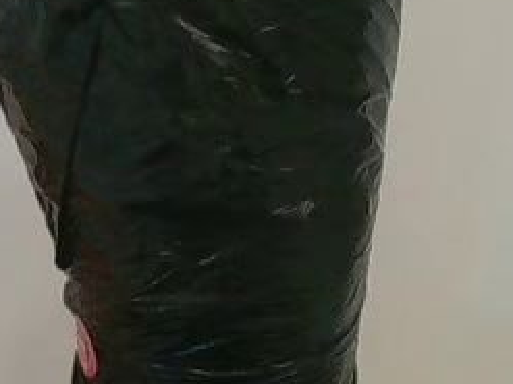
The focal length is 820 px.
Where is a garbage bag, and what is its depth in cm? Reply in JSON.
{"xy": [187, 5], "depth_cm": 9.2}
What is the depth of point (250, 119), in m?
0.098
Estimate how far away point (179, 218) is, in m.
0.103
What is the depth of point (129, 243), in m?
0.107
